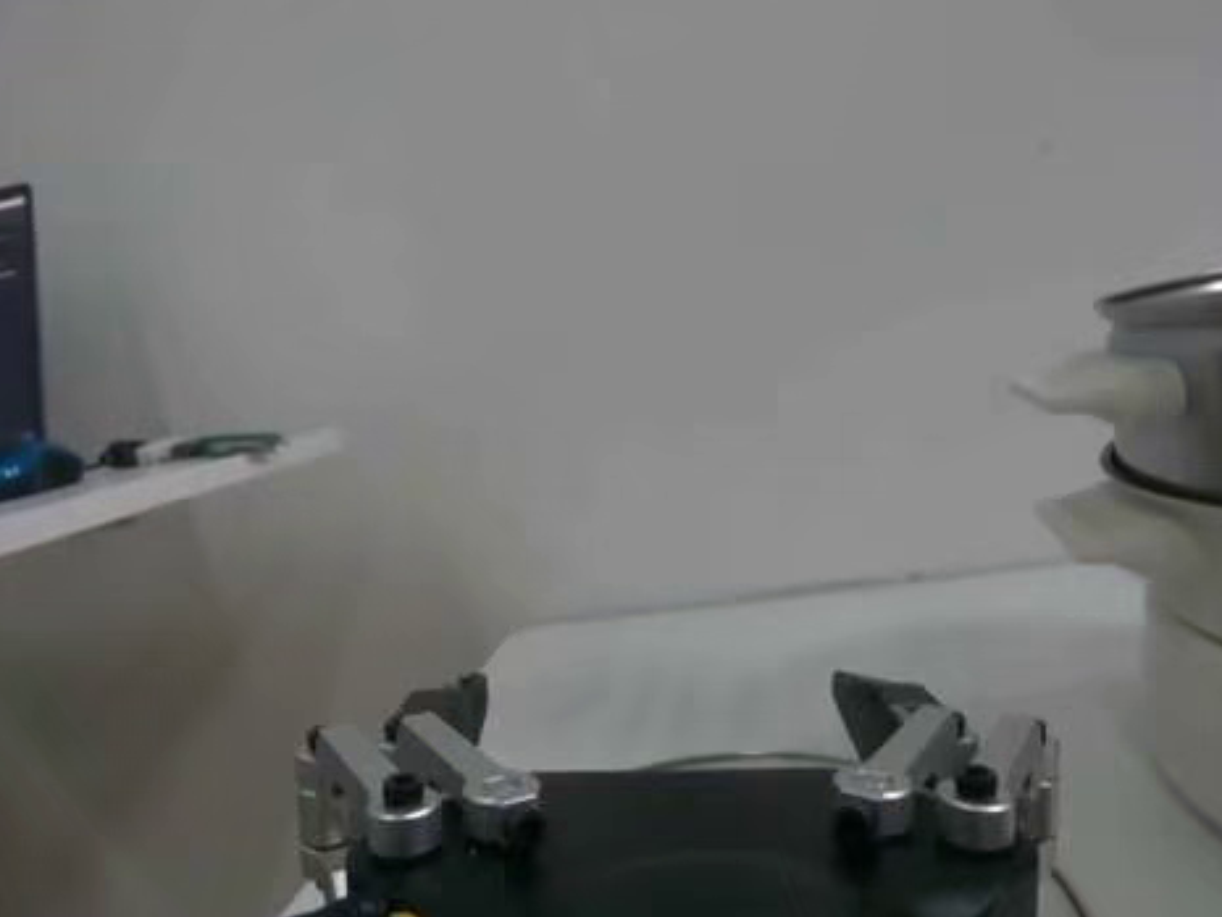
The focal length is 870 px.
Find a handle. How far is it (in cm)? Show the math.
Location: (1102, 384)
Edges: (1018, 379), (1185, 398)
Apparent span = sqrt((1185 - 1018)^2 + (398 - 379)^2) = 168 px
Physical span ≈ 6.5 cm
Distance = focal length * physical span / apparent span = 870 * 6.5 / 168 = 33.7 cm
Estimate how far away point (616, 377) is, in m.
0.743
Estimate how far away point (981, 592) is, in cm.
67.1
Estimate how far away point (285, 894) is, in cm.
90.4
